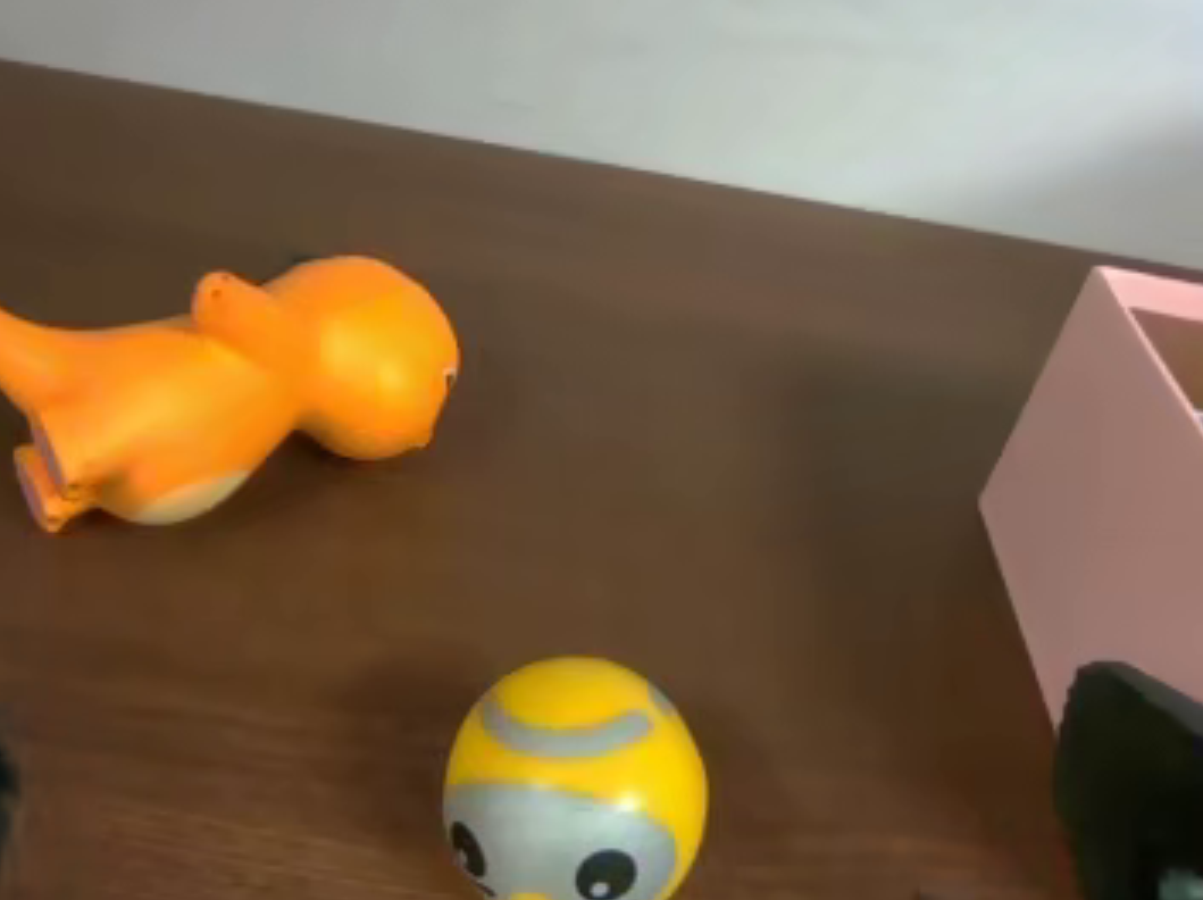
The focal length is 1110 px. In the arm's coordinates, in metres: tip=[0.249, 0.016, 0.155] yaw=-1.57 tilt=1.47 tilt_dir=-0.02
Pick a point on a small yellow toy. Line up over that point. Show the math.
Small yellow toy: at (165, 403)
Spot straight below the gripper: below the image
Error right in the image ≈ -0.087 m
Error up in the image ≈ 0.185 m
Image right, in the arm's axes = (cos(yaw), sin(yaw)) = (cos(-1.57), sin(-1.57)) = (0.001, -1.000)
Image up, in the arm's axes = (-sin(yaw), cos(yaw)) = (1.000, 0.001)
Move = error right × image right + error up × image up = -0.087 × (0.001, -1.000) + 0.185 × (1.000, 0.001) = (0.185, 0.087) m
Target = tip + move = (0.249, 0.016) + (0.185, 0.087) = (0.434, 0.103) m
Distance to move = √(0.185² + 0.087²) = 0.204 m
Already lined up (within 0.02 m)? 0.204 ≥ 0.02, so no
